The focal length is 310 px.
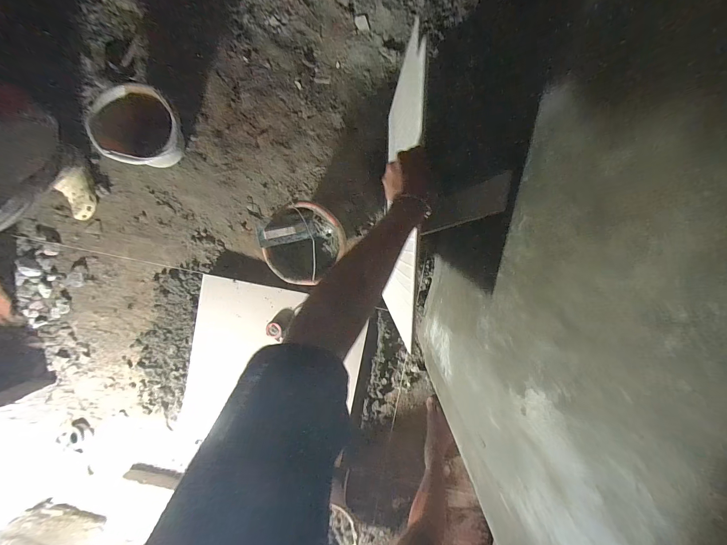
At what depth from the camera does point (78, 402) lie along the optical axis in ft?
3.851

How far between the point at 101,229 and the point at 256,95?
29.05 inches

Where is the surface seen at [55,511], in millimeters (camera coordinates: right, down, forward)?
(-1089, 844, 1114)

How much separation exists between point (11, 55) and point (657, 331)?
1.524 metres

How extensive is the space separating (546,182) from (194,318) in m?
1.148

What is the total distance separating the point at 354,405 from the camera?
1.113m

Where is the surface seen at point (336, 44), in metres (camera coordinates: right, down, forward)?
(-0.090, -0.761, 1.050)

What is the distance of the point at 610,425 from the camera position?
0.254 meters

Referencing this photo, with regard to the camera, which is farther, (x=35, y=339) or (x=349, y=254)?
(x=35, y=339)

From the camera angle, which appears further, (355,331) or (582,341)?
(355,331)

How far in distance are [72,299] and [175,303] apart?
16.13 inches

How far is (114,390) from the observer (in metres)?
1.176

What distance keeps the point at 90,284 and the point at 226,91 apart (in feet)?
2.801

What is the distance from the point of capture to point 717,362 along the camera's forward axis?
7.42 inches

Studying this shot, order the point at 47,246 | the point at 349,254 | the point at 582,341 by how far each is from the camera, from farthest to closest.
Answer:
the point at 47,246
the point at 349,254
the point at 582,341

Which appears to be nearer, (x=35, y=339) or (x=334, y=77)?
(x=334, y=77)

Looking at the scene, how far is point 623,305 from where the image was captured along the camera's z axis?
0.267 m

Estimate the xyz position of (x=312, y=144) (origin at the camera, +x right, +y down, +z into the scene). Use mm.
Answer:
(-174, -434, 1068)

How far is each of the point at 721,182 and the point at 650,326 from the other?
0.349 feet

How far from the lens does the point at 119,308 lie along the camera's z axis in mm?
1177

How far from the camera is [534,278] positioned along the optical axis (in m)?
0.419

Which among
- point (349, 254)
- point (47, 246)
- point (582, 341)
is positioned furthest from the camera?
point (47, 246)

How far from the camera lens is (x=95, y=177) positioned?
1110 mm
